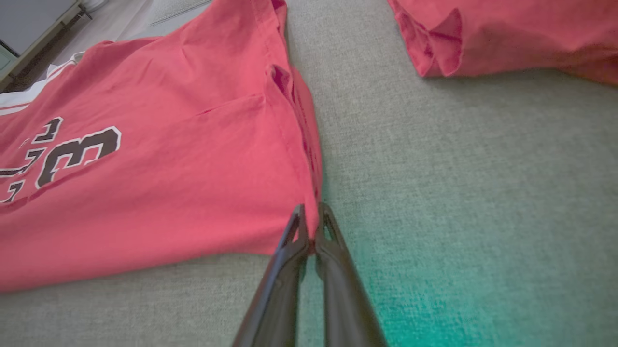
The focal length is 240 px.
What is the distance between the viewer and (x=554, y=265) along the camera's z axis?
83mm

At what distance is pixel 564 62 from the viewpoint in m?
0.10

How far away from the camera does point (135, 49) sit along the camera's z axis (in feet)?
0.70

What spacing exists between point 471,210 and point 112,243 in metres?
0.18

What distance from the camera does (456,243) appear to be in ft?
0.31

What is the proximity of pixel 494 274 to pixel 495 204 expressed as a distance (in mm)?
29

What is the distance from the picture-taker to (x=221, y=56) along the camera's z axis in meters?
0.17

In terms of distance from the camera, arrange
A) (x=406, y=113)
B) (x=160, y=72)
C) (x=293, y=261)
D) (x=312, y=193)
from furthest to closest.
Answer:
(x=160, y=72) > (x=406, y=113) > (x=312, y=193) > (x=293, y=261)

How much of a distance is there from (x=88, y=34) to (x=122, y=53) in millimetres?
2579

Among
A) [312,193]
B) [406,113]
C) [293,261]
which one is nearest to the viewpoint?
[293,261]

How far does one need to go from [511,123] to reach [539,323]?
0.09 meters

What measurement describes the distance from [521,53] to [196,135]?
166mm

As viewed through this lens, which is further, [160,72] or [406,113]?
[160,72]

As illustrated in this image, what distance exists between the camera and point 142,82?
18.6cm

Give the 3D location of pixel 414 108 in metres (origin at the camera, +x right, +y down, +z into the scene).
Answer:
(0.055, -0.044, 0.124)

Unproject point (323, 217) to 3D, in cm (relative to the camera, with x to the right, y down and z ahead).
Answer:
(0.6, 1.0, 9.5)

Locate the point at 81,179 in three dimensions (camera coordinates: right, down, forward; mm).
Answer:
(-139, -8, 140)

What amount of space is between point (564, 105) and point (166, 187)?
0.665 feet

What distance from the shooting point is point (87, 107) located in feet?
0.64

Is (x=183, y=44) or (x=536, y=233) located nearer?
(x=536, y=233)

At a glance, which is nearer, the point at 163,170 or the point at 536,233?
the point at 536,233

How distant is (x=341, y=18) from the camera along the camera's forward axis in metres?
0.18

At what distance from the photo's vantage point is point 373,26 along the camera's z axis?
0.16 m
